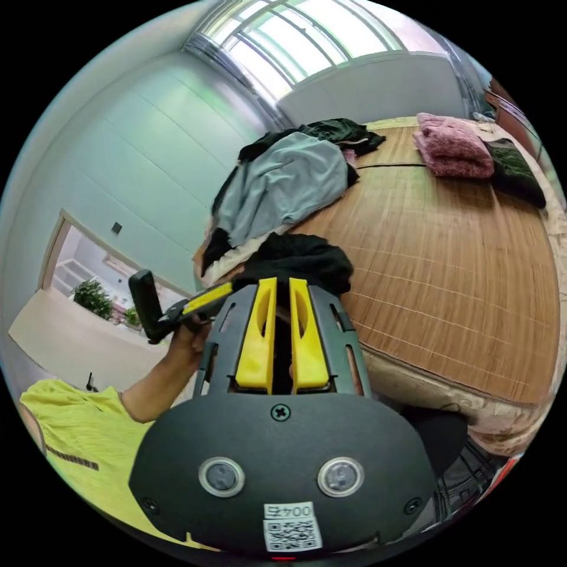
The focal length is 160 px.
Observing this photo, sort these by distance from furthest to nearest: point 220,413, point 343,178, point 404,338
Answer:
1. point 343,178
2. point 404,338
3. point 220,413

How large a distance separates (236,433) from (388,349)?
0.409 metres

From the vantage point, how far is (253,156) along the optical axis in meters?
0.669

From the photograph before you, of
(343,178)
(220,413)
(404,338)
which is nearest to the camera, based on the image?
(220,413)

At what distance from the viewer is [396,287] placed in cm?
38.3

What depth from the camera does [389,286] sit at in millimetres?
395

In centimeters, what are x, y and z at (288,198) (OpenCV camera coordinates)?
(2.5, -43.8, 74.6)

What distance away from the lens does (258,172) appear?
692 mm

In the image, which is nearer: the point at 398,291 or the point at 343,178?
the point at 398,291

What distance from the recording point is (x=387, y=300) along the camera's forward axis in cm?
38.4

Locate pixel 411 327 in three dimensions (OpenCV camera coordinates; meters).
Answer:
(0.306, 0.095, 0.318)

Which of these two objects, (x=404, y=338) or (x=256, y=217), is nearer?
(x=404, y=338)

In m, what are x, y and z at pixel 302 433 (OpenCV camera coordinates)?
(0.006, 0.045, 0.039)

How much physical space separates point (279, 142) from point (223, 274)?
79.7 centimetres

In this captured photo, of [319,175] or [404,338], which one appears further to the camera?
[319,175]

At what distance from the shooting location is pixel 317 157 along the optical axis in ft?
2.073

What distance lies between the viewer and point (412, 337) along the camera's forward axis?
1.008 feet

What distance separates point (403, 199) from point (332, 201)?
33.3cm

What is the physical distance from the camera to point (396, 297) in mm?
372

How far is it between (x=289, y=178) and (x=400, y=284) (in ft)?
2.200

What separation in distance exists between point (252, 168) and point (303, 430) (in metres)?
0.934

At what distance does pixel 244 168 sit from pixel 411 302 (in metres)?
0.898

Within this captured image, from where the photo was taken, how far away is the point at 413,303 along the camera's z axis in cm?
33.7
